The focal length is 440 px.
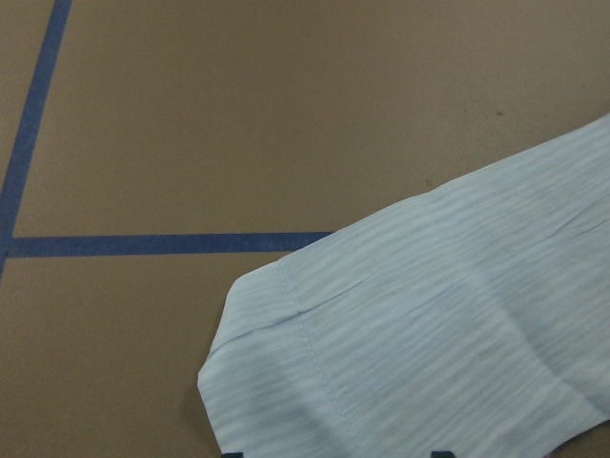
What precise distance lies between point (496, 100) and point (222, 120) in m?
0.161

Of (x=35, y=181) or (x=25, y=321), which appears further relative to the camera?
(x=35, y=181)

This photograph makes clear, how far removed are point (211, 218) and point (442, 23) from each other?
0.204 m

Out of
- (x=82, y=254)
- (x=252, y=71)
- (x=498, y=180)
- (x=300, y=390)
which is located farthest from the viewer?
(x=252, y=71)

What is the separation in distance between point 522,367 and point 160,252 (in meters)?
0.167

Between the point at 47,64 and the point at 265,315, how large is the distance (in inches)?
7.43

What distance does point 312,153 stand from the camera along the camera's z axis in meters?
0.234

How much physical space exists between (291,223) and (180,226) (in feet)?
0.171

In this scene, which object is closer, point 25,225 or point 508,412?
point 508,412

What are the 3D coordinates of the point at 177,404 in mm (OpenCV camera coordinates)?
(-50, 68, 174)

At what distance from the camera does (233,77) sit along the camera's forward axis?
0.831 feet

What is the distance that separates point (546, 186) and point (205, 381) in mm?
197

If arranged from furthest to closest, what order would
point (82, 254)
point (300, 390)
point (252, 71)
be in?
point (252, 71) > point (82, 254) > point (300, 390)

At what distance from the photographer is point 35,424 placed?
0.167m

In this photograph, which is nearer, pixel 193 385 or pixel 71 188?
pixel 193 385

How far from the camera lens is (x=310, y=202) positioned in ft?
0.723

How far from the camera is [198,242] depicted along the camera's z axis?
205mm

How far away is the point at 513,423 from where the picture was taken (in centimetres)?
17.9

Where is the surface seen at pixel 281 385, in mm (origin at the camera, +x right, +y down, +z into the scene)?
(-10, 62, 177)

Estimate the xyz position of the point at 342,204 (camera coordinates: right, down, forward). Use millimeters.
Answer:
(19, -13, 222)

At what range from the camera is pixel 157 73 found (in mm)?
250

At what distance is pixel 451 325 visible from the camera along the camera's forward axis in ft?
0.640

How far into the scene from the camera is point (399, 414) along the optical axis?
0.579 feet
